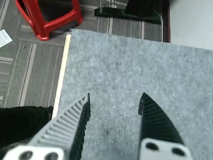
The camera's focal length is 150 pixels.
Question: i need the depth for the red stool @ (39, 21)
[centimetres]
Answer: Approx. 91.2cm.

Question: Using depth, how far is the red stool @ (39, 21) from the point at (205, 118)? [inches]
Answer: Approx. 38.1in.

